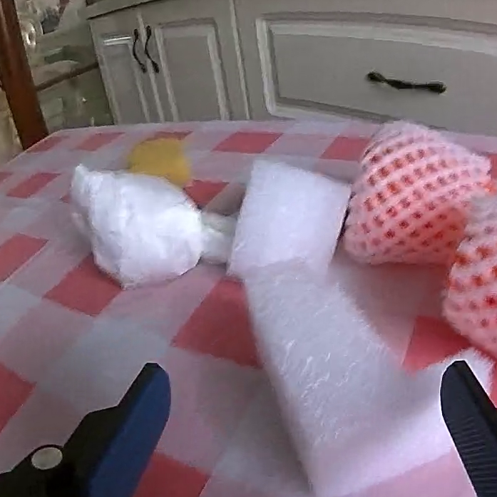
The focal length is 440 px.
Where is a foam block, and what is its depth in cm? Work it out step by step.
Pixel: (292, 211)
Opposite edges: (239, 214), (336, 241)
Size in the image = sqrt((336 - 239)^2 + (241 - 214)^2) = 101 px
Physical size ≈ 5.2 cm
Depth = focal length * physical size / size in the image = 440 * 5.2 / 101 = 22.7 cm
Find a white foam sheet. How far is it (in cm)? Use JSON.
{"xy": [347, 398], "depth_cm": 12.3}
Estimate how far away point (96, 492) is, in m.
0.07
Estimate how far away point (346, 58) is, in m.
0.65
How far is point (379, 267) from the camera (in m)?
0.25
